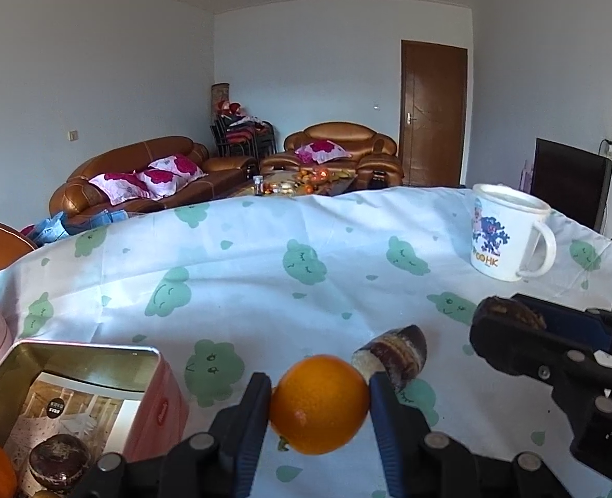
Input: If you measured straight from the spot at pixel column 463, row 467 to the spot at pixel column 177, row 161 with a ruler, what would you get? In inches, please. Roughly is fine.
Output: 124 in
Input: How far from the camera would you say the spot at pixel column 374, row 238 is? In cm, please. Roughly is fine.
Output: 37 cm
